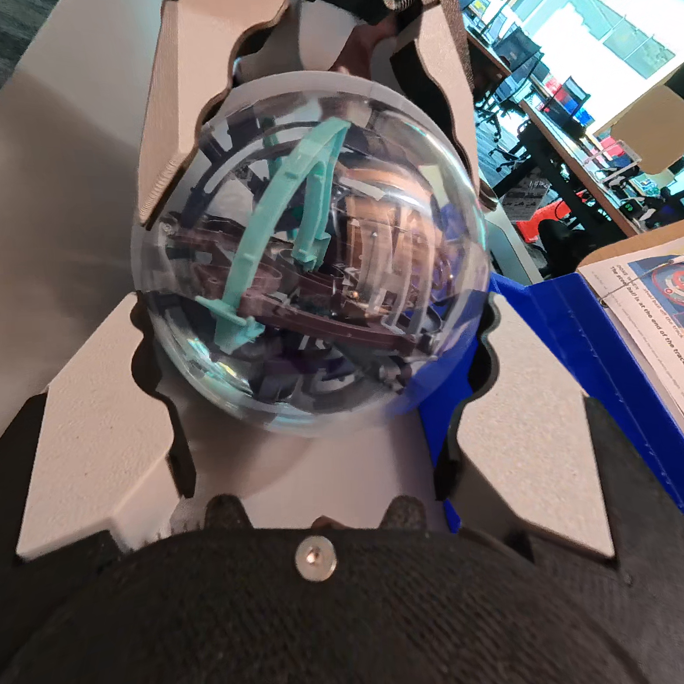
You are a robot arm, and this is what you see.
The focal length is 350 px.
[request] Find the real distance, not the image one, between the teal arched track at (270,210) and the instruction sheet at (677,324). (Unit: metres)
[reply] I'd say 0.433 m.
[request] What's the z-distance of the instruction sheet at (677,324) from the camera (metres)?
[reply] Roughly 0.366 m from the viewpoint.
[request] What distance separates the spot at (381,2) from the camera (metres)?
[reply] Looks like 0.134 m.
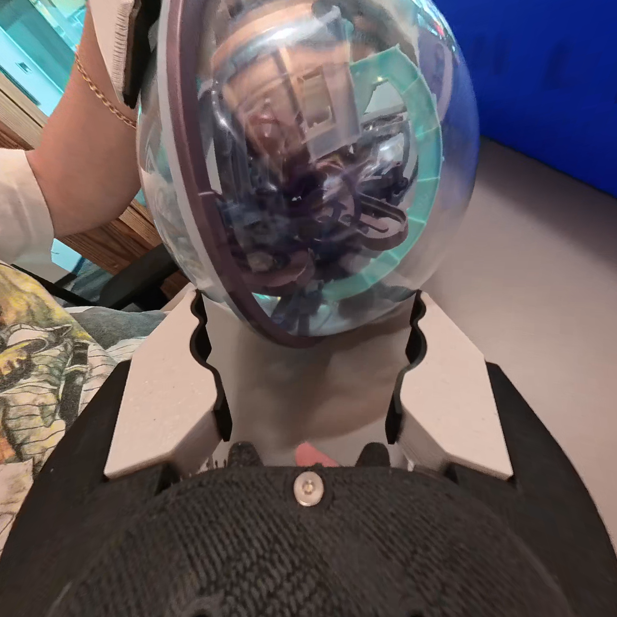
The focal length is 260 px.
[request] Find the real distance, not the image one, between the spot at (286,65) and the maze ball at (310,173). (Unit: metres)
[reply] I'd say 0.029 m.
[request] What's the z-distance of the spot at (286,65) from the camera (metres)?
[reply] Roughly 0.075 m from the viewpoint.
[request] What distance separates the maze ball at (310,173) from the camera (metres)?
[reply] Looks like 0.082 m.
